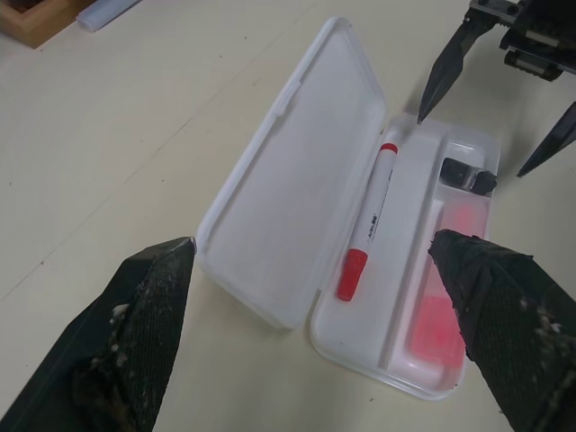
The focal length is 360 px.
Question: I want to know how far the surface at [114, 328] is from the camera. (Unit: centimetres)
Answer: 6.0 cm.

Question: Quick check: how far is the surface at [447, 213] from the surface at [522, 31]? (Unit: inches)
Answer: It comes to 4.7 in.

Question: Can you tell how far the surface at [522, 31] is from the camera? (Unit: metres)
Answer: Its depth is about 0.212 m.

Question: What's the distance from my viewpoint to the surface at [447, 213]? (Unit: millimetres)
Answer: 246 mm.

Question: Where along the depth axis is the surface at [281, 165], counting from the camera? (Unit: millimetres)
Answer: 199 mm.

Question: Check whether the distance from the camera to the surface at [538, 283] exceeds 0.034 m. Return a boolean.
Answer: true

